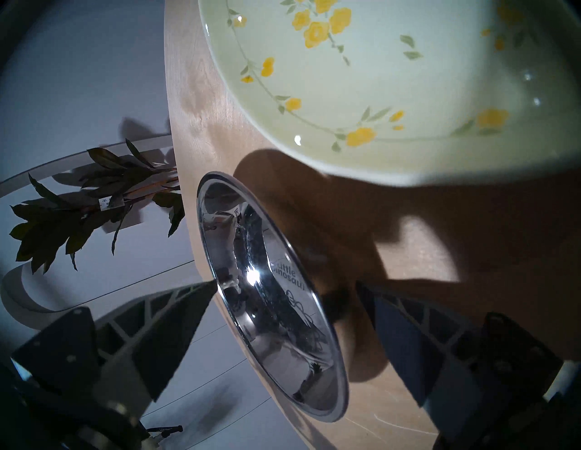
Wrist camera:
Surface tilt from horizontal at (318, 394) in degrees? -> 59 degrees.
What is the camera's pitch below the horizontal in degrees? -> 32 degrees.
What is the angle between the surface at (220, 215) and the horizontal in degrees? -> 61 degrees.
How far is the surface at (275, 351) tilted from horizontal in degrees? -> 56 degrees.
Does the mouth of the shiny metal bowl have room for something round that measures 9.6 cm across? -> Yes.
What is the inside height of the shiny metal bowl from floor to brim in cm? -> 3.5 cm.
